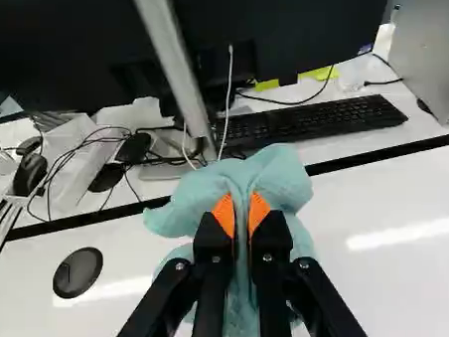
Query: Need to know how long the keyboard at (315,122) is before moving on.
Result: 398mm
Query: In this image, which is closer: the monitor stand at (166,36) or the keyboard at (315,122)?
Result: the monitor stand
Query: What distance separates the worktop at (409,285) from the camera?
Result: 336mm
